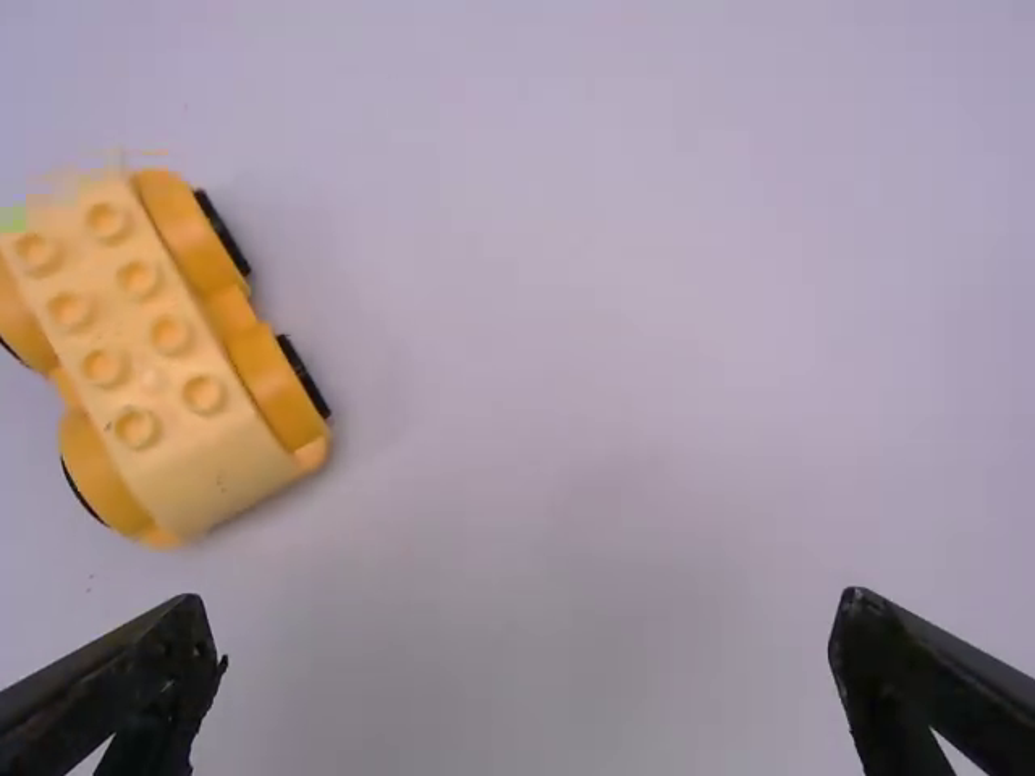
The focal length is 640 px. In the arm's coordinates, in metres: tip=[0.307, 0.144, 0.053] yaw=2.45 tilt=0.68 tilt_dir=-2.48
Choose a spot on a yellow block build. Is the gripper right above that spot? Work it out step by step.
Yellow block build: at (196, 416)
Going straight down, the gripper lands at: (470, 582)
Error right in the image ≈ -0.067 m
Error up in the image ≈ 0.040 m
Image right, in the arm's axes = (cos(yaw), sin(yaw)) = (cos(2.45), sin(2.45)) = (-0.770, 0.638)
Image up, in the arm's axes = (-sin(yaw), cos(yaw)) = (-0.638, -0.770)
Move = error right × image right + error up × image up = -0.067 × (-0.770, 0.638) + 0.040 × (-0.638, -0.770) = (0.026, -0.074) m
New position = tip + move = (0.307, 0.144) + (0.026, -0.074) = (0.333, 0.070) m
Distance to move = √(0.026² + (-0.074)²) = 0.078 m
Lined up (within 0.02 m)? 0.078 ≥ 0.02, so no
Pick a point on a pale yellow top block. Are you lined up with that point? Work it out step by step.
Pale yellow top block: at (196, 451)
Going straight down, the gripper lands at: (470, 582)
Error right in the image ≈ -0.067 m
Error up in the image ≈ 0.033 m
Image right, in the arm's axes = (cos(yaw), sin(yaw)) = (cos(2.45), sin(2.45)) = (-0.770, 0.638)
Image up, in the arm's axes = (-sin(yaw), cos(yaw)) = (-0.638, -0.770)
Move = error right × image right + error up × image up = -0.067 × (-0.770, 0.638) + 0.033 × (-0.638, -0.770) = (0.031, -0.068) m
New position = tip + move = (0.307, 0.144) + (0.031, -0.068) = (0.338, 0.076) m
Distance to move = √(0.031² + (-0.068)²) = 0.075 m
Lined up (within 0.02 m)? 0.075 ≥ 0.02, so no
